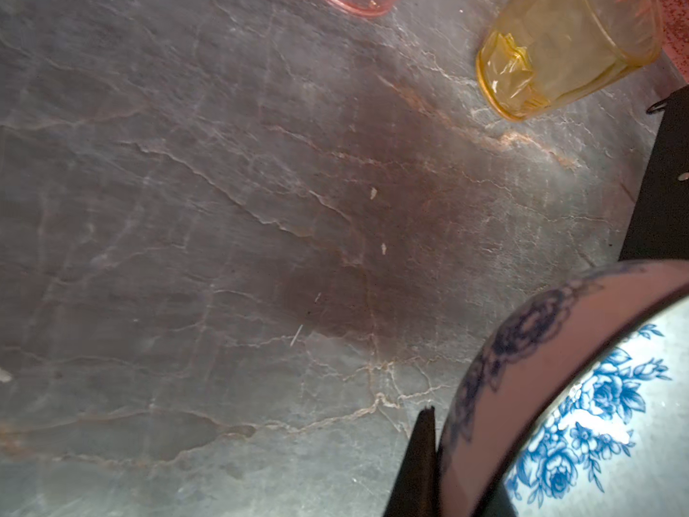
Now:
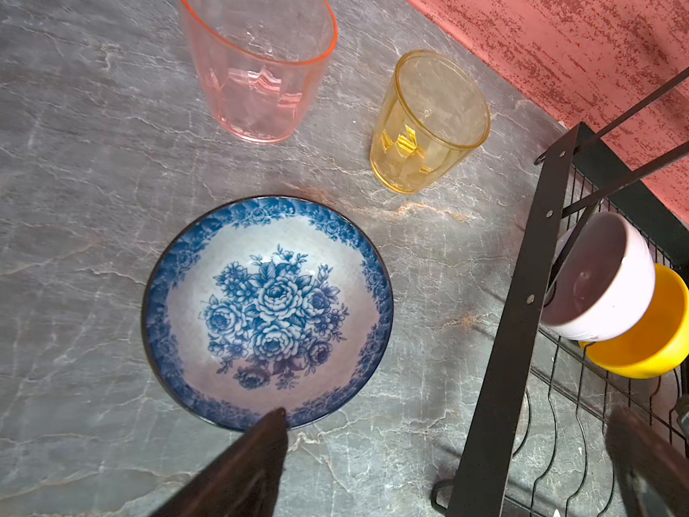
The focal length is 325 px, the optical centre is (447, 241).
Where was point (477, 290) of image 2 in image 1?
[574, 254]
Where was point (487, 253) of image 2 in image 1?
[588, 212]
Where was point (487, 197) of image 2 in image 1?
[595, 143]
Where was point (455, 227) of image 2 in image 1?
[559, 173]
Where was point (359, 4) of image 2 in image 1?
out of view
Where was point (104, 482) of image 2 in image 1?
[155, 424]
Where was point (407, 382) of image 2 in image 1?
hidden
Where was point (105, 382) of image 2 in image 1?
[156, 299]
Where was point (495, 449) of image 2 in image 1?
hidden
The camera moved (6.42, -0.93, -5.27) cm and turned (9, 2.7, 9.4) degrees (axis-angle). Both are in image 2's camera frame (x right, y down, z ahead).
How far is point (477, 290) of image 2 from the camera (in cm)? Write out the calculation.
In image 1: (574, 254)
Lens distortion: small
With the camera's turn undone = (574, 254) rotated by (-9, -2.7, -9.4) degrees = (563, 285)
Shift in x = 563 − 477 = 86 px
Pixels from centre = 563 − 447 = 116 px
Depth = (focal length × move right − pixels from centre × move ahead) / shift = (325 × 6.42 − 116 × (-5.27)) / 86 = (2086.5 − (-611.32)) / 86 = 2697.82 / 86 = 31.4 cm
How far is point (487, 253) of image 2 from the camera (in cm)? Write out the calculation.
In image 1: (588, 212)
Lens distortion: small
With the camera's turn undone = (588, 212) rotated by (-9, -2.7, -9.4) degrees = (567, 242)
Shift in x = 567 − 487 = 80 px
Pixels from centre = 567 − 447 = 120 px
Depth = (focal length × move right − pixels from centre × move ahead) / shift = (325 × 6.42 − 120 × (-5.27)) / 80 = (2086.5 − (-632.4)) / 80 = 2718.9 / 80 = 34.0 cm
